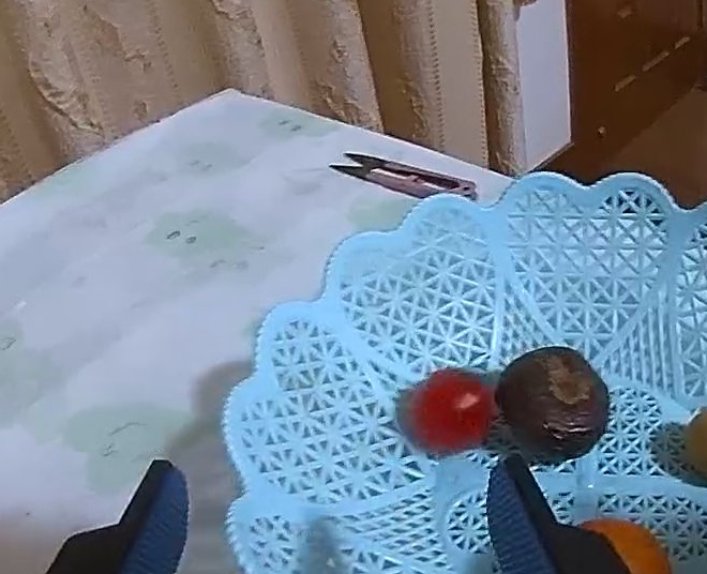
<question>Depth difference? the table near (2, 347) vs. the orange near (638, 546).
A: 5.7 centimeters
B: 9.9 centimeters
C: 17.3 centimeters</question>
<answer>C</answer>
<question>What's the camera's distance to the red tomato near (450, 410)?
A: 3.6 centimeters
B: 6.5 centimeters
C: 21.2 centimeters
D: 11.7 centimeters</question>
<answer>C</answer>
<question>how far is it the red tomato near (450, 410) to the dark brown fruit near (554, 402)
A: 3.4 centimeters
B: 2.1 centimeters</question>
<answer>A</answer>
<question>Could you check which is nearer to the camera, the spot at (385, 196) or the dark brown fruit near (554, 402)?
A: the dark brown fruit near (554, 402)
B: the spot at (385, 196)</question>
<answer>A</answer>
